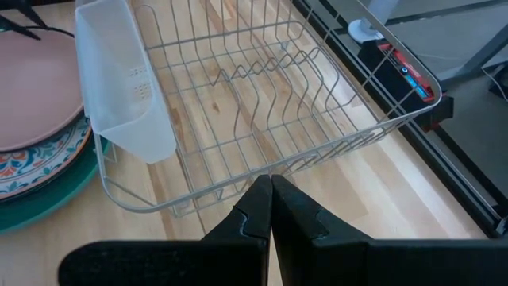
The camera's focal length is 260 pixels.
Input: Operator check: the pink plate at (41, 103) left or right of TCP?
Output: left
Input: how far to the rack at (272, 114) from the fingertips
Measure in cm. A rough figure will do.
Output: ~33 centimetres
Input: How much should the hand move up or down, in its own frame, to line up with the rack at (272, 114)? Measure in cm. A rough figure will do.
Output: 6 centimetres down
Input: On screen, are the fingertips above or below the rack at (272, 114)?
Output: below
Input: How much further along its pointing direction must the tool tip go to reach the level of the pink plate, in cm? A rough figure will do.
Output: ~26 centimetres
